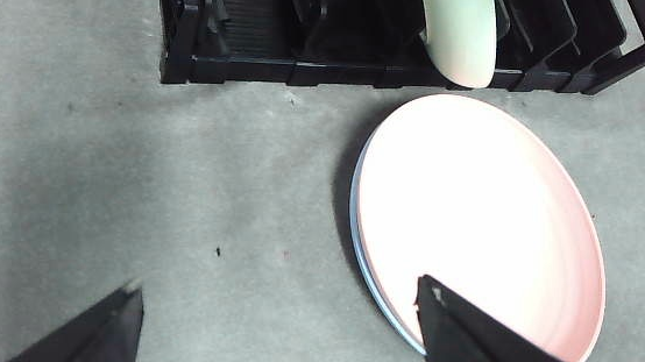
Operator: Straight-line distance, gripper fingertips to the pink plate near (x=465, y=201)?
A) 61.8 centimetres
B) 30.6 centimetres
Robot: B
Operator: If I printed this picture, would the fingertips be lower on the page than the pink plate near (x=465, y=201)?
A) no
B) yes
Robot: B
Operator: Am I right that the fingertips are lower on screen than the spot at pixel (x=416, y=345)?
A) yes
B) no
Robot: B
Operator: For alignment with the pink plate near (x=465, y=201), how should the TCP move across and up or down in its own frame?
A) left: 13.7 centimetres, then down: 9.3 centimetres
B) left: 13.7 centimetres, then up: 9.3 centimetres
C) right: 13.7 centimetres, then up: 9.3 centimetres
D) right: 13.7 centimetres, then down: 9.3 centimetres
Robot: D
